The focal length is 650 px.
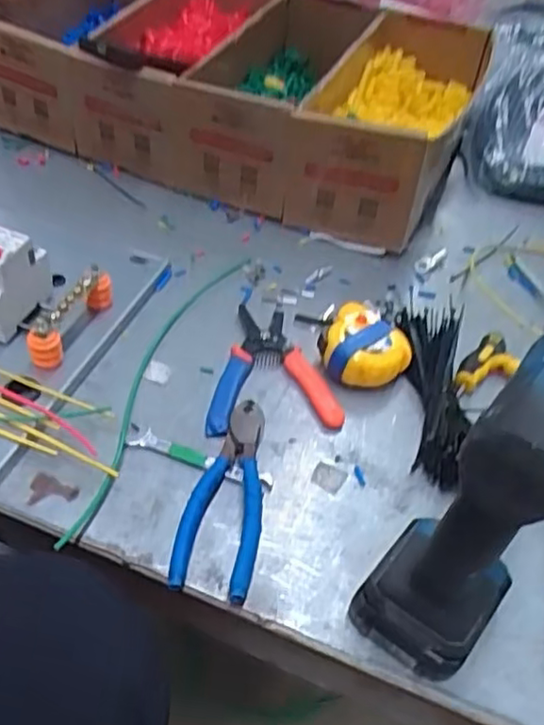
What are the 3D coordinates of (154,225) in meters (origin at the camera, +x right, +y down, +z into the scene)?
(-0.123, -0.137, 0.695)

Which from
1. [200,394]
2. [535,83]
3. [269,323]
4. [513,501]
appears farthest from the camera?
[535,83]

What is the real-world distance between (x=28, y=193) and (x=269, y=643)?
0.589 metres

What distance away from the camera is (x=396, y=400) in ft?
1.872

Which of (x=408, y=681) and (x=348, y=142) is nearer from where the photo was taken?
(x=408, y=681)

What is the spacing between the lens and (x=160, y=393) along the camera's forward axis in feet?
1.753

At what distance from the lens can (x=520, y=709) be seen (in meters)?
0.381

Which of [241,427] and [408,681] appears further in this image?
[241,427]

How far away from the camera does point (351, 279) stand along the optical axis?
682 millimetres

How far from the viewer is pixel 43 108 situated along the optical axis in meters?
0.747

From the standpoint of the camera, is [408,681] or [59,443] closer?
[408,681]

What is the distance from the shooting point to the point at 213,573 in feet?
1.379

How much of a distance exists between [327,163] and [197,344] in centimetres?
23.2

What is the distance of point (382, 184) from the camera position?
0.678m

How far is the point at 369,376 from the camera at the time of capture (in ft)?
1.805

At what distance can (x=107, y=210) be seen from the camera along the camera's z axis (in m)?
0.719

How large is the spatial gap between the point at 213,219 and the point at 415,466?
0.368m

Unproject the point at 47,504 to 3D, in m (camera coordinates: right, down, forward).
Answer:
(-0.159, 0.100, 0.441)

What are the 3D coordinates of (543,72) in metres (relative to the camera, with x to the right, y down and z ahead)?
(0.342, -0.360, 0.933)

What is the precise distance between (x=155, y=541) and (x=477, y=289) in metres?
0.413

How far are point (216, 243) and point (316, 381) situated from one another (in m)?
0.218

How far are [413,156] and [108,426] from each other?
0.383m

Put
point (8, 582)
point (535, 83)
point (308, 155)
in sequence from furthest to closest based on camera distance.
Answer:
point (535, 83), point (308, 155), point (8, 582)
